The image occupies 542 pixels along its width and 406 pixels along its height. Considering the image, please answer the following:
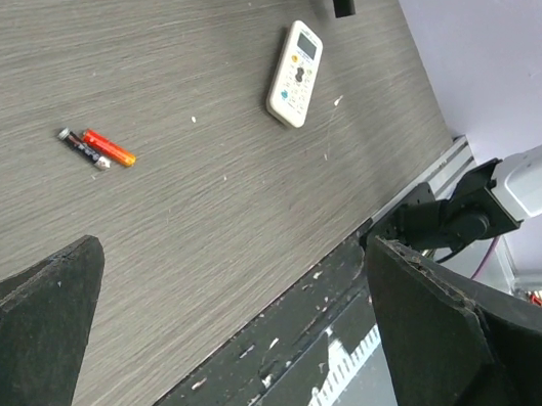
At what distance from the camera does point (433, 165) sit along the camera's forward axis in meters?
0.72

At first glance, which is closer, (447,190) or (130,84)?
(130,84)

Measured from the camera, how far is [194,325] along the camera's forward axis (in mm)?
369

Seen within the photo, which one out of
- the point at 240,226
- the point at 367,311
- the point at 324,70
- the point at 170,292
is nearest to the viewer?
the point at 170,292

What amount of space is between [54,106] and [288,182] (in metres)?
0.24

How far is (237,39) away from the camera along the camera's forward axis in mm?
465

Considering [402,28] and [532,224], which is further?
[532,224]

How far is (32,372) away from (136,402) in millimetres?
260

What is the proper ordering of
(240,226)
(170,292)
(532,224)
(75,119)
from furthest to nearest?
(532,224) → (240,226) → (170,292) → (75,119)

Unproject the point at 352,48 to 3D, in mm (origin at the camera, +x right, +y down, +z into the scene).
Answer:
(115, -217, 620)

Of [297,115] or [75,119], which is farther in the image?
[297,115]

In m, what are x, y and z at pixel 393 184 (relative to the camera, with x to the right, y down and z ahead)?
(0.172, -0.026, 0.628)

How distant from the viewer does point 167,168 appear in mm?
378

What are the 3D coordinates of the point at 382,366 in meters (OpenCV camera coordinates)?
(0.131, 0.193, 0.532)

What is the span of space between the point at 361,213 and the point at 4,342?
506 mm

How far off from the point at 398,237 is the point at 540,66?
381mm

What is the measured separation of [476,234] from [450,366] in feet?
1.51

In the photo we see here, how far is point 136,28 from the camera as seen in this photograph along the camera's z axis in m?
0.38

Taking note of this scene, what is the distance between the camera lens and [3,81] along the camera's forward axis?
0.30 m

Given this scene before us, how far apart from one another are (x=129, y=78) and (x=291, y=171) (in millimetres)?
198

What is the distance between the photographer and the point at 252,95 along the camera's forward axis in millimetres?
464

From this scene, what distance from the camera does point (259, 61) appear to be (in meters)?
0.48

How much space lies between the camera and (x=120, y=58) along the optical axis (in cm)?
36.4
